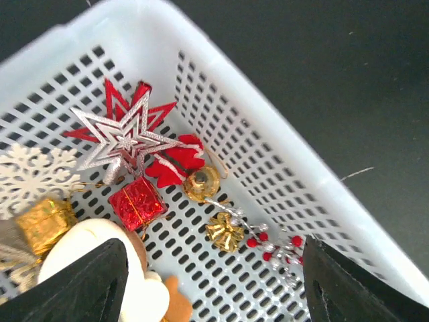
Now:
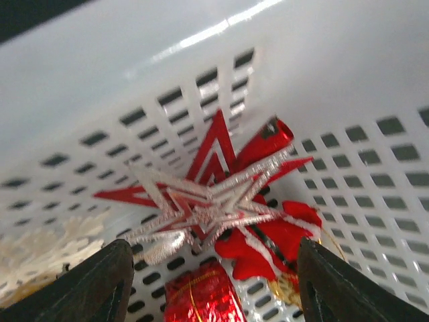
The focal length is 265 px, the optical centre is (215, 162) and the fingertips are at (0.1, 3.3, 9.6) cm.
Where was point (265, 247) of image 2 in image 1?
[170, 163]
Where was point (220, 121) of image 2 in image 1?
[110, 85]
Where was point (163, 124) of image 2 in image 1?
[80, 86]
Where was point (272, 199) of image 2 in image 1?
[172, 133]
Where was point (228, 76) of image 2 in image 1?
[97, 60]
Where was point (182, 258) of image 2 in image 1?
[123, 177]
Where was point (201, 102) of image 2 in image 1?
[94, 74]
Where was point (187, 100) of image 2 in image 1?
[84, 73]
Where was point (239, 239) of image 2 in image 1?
[156, 162]
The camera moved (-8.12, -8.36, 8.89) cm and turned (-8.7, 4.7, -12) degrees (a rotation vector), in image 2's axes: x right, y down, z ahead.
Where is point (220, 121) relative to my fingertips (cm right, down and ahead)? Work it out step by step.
Same point in image 1: (110, 85)
Lens distortion: small
Corrected for the turn = (110, 85) rotated by (8.7, -4.7, 12) degrees = (101, 10)
Parallax in x = 101 - 220 = -119 px
Pixels from centre = 101 - 215 = -114 px
Depth = (focal length · move right - pixels from centre · move ahead) / parallax = (265 · (-8.12) - (-114) · 8.89) / (-119) = (-2151.8 - (-1013.46)) / (-119) = -1138.34 / (-119) = 9.6 cm
Right of the camera = (x - centre x) · depth / focal length = (220 - 215) · 9.6 / 265 = 0.2 cm
Down from the camera = (y - centre y) · depth / focal length = (121 - 162) · 9.6 / 265 = -1.5 cm
From the fingertips = (right, down, depth) - fingertips = (0.2, -1.5, 9.6) - (0.1, 3.3, 9.6) = (0.1, -4.8, 0.0) cm
Between the fingers? no
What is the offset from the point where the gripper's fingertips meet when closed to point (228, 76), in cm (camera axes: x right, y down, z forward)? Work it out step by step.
Same point in image 1: (97, 60)
Lens distortion: small
Corrected for the turn = (97, 60) rotated by (8.7, -4.7, 12) degrees = (90, -23)
Parallax in x = 90 - 228 = -138 px
Pixels from centre = 90 - 215 = -125 px
Depth = (focal length · move right - pixels from centre · move ahead) / parallax = (265 · (-8.12) - (-125) · 8.89) / (-138) = (-2151.8 - (-1111.25)) / (-138) = -1040.55 / (-138) = 7.5 cm
Right of the camera = (x - centre x) · depth / focal length = (228 - 215) · 7.5 / 265 = 0.4 cm
Down from the camera = (y - centre y) · depth / focal length = (76 - 162) · 7.5 / 265 = -2.4 cm
From the fingertips = (right, down, depth) - fingertips = (0.4, -2.4, 7.5) - (0.1, 3.3, 9.6) = (0.3, -5.7, -2.1) cm
Between the fingers? no
